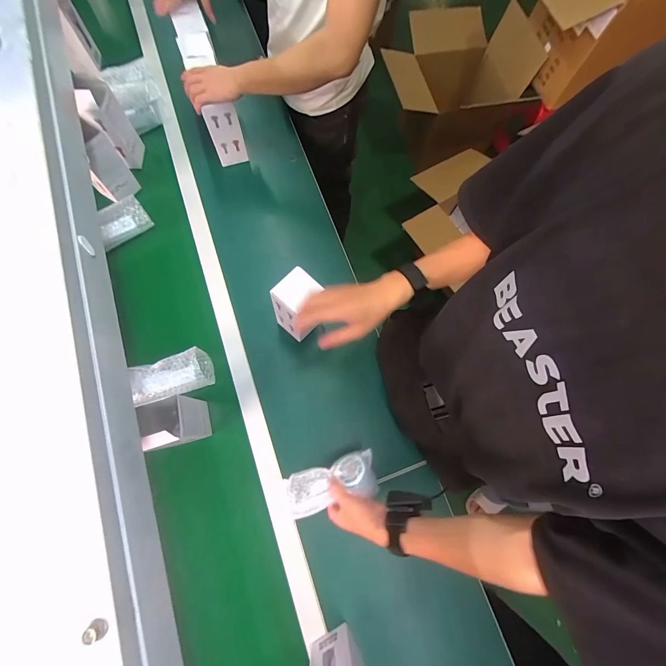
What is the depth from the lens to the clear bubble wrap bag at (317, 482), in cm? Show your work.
Edge pixels: (286, 497), (373, 472)
Real size across the view ≈ 16.3 cm
Size in the image = √((373 − 286)² + (497 − 472)²) = 91 px
Focal length ≈ 310 px
Distance from the camera = focal length × real size / size in the image = 310 × 16.3 / 91 = 55.5 cm
